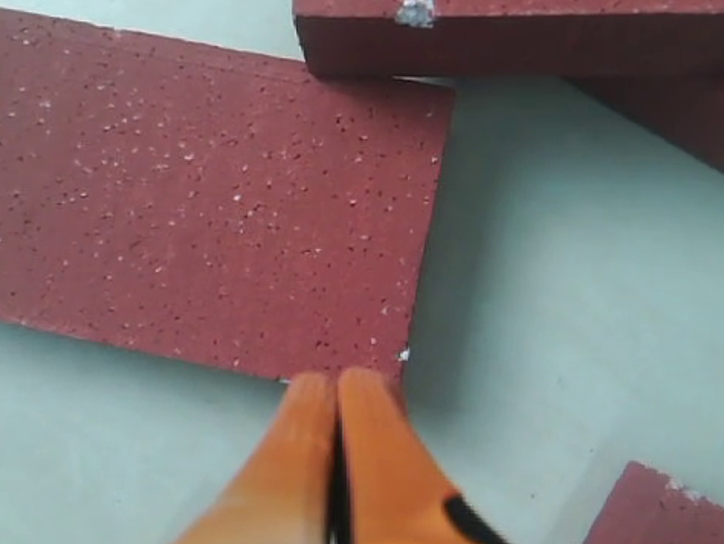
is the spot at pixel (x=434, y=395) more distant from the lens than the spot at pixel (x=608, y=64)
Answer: yes
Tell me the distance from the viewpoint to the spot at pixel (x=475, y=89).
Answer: approx. 0.326 m
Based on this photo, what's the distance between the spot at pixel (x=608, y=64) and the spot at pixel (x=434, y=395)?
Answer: approx. 0.143 m
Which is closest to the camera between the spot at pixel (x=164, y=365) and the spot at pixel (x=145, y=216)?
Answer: the spot at pixel (x=145, y=216)
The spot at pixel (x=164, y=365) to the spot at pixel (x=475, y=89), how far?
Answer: approx. 0.178 m
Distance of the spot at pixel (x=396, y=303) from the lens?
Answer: approx. 0.268 m
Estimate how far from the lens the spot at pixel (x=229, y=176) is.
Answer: approx. 0.275 m
